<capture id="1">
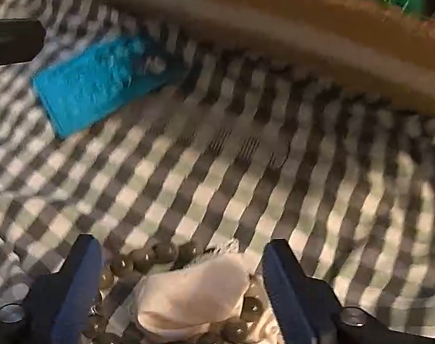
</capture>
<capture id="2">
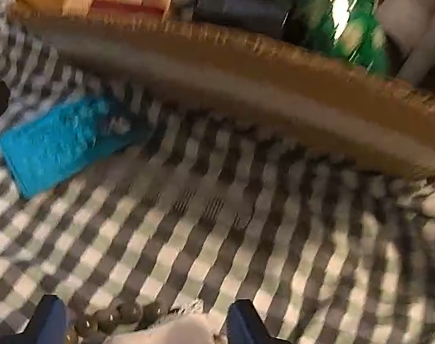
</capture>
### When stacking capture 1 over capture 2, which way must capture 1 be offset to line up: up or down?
Down.

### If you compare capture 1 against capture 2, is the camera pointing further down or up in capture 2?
Up.

